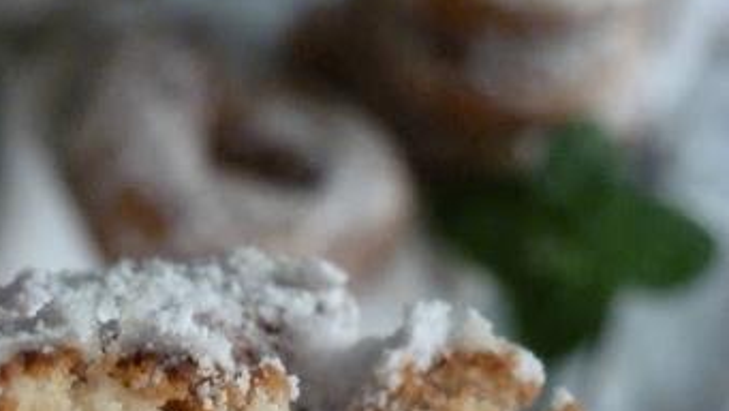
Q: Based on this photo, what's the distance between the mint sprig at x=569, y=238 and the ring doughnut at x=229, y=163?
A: roughly 6.3 centimetres
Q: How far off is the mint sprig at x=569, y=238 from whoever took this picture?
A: About 49.3 centimetres from the camera.
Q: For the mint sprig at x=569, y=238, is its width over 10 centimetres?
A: no
